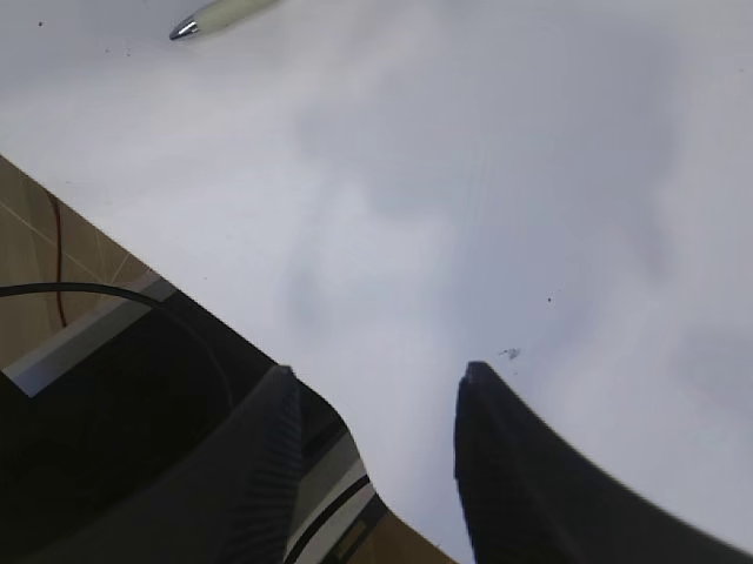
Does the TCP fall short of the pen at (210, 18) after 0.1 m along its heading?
yes
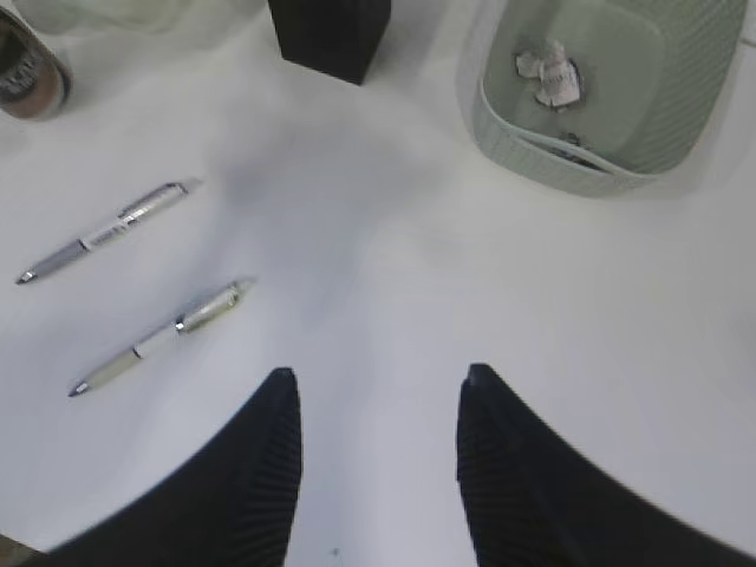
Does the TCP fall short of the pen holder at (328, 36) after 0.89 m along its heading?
no
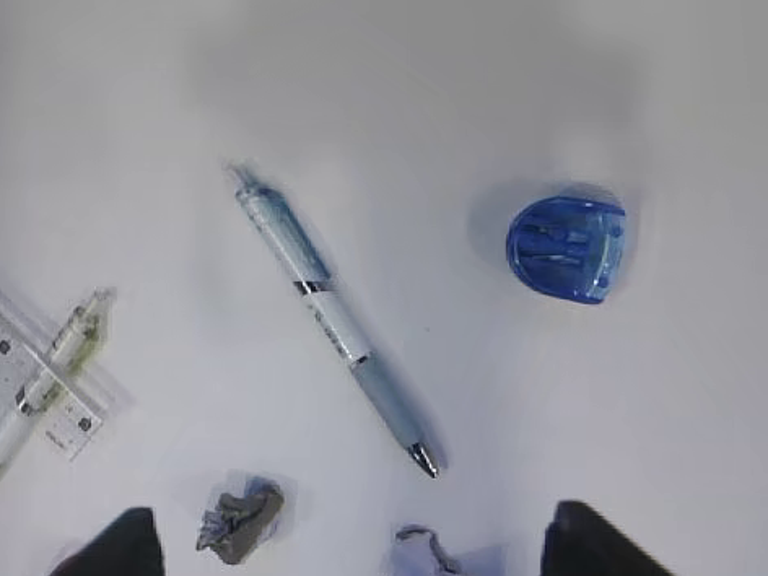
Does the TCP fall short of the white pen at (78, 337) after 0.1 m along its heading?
yes
